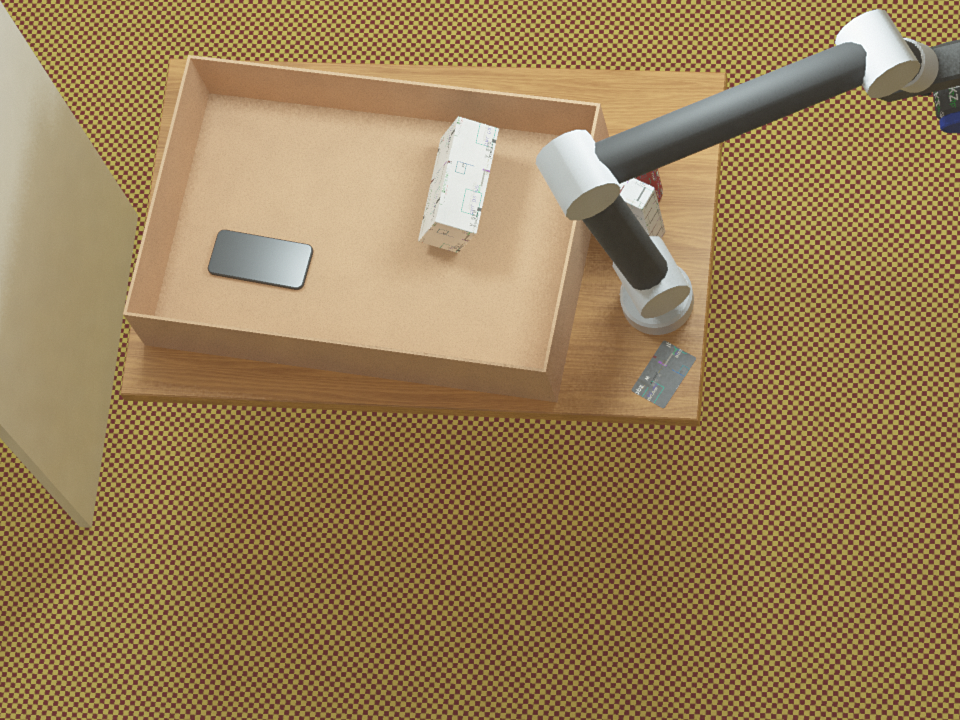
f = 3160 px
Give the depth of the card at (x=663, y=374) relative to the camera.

14.2 feet

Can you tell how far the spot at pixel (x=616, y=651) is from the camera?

16.0 feet

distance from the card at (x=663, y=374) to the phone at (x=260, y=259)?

2.0 feet

